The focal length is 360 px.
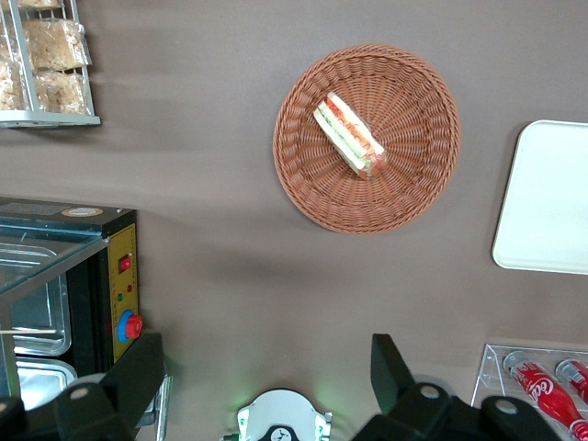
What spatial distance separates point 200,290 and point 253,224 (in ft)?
0.566

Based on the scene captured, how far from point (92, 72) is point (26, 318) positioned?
0.414 meters

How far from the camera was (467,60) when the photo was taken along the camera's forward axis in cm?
57.8

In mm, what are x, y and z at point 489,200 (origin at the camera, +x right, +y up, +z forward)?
(346, 44, 636)

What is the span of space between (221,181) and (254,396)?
46.2 cm

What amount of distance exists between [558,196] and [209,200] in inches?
24.51

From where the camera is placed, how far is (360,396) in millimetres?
751

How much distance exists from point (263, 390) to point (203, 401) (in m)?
0.132

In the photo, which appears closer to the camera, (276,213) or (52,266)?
(52,266)

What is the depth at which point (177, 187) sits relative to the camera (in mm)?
647

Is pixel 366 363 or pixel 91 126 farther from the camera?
pixel 366 363

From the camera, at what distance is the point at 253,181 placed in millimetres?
640

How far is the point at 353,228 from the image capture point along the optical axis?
608mm

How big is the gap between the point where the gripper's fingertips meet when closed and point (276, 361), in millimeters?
617

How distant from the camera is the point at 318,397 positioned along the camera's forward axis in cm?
75.5

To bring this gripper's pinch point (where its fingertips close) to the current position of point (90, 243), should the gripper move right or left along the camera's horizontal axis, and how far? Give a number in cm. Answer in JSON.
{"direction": "left", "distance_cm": 29.2}

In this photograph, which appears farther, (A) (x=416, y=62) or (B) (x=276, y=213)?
(B) (x=276, y=213)

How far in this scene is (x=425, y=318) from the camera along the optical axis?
0.700 m

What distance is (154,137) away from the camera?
0.625 metres

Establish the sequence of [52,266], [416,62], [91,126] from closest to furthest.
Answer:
[52,266]
[416,62]
[91,126]

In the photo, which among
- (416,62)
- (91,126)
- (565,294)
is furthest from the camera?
(565,294)

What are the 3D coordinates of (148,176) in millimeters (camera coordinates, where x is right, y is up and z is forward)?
(-268, 88, 643)

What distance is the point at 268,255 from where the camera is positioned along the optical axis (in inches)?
26.60

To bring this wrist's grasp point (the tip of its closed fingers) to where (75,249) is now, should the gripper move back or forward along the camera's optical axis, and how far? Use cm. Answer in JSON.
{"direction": "forward", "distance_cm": 33.0}

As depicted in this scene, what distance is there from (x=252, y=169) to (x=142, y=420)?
547mm

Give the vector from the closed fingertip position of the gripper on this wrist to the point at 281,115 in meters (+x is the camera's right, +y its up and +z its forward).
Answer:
(-0.011, 0.224, 0.392)

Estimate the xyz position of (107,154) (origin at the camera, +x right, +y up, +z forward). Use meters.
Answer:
(-0.339, 0.126, 0.635)
